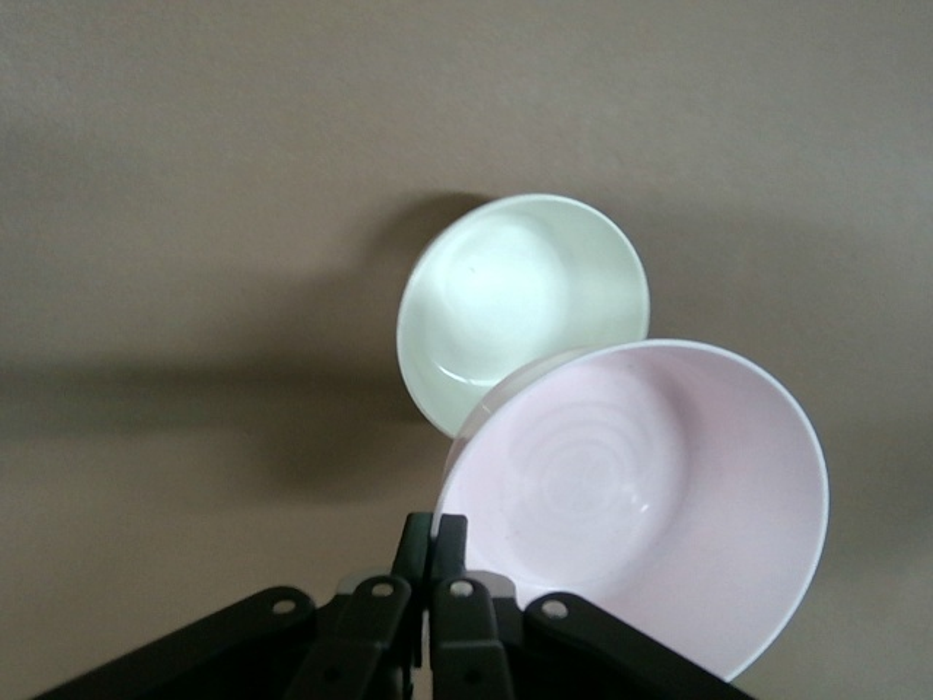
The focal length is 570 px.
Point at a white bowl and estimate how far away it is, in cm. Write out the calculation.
Location: (529, 277)
Opposite edges: (398, 355), (627, 239)
Apparent size = √((627 − 398)² + (355 − 239)²) = 257 px
True size ≈ 11.6 cm
Distance from the camera = focal length × true size ÷ apparent size = 570 × 11.6 ÷ 257 = 25.7 cm
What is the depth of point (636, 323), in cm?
27.2
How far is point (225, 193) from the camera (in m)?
0.232
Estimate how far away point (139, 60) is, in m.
0.209
